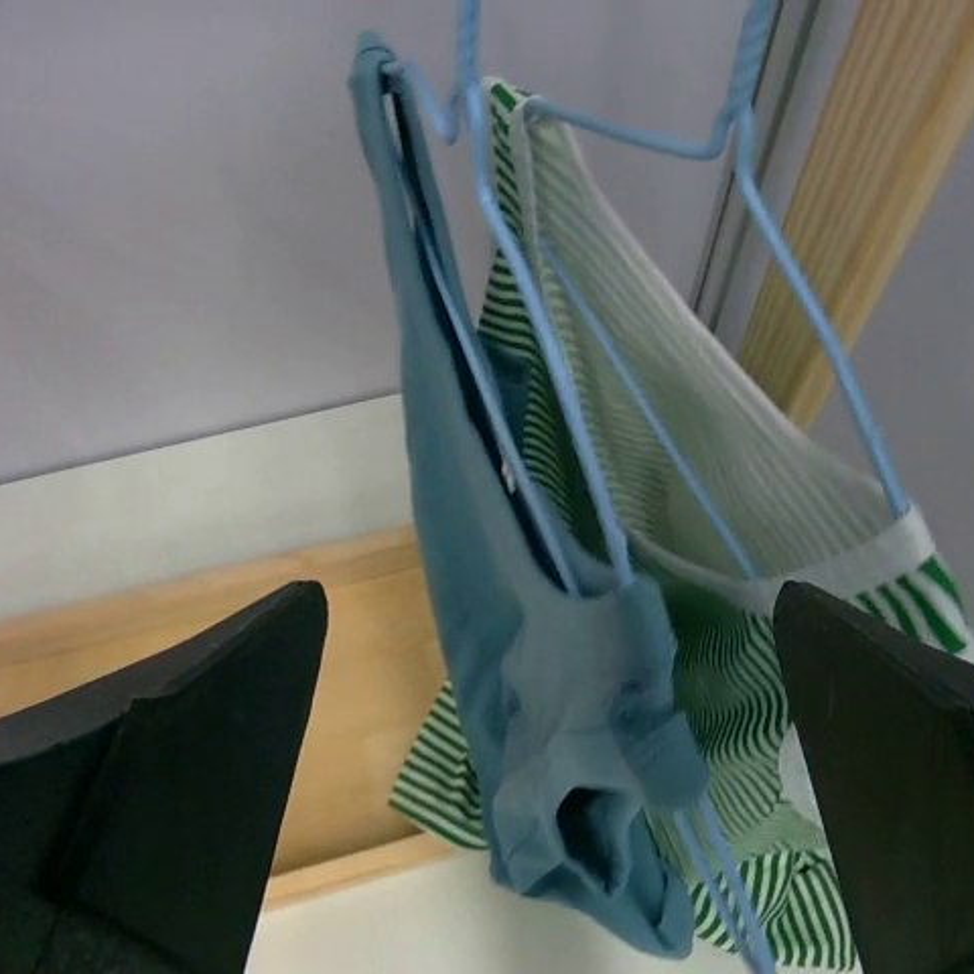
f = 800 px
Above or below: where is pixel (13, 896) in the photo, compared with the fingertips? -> Below.
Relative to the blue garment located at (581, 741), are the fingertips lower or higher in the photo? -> Higher.
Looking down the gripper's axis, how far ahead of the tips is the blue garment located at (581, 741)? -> About 2 centimeters.
